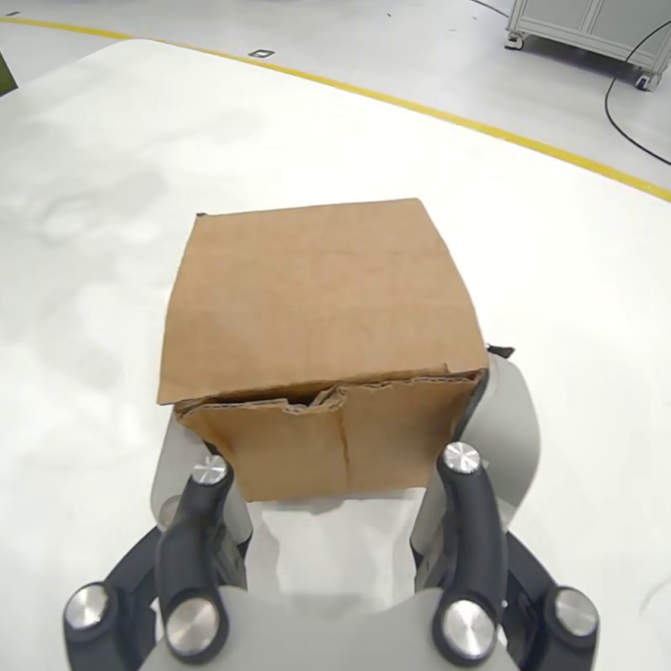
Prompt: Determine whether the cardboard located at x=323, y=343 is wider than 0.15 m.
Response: no

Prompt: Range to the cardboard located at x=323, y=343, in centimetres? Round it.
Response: It's roughly 10 cm from the lens.

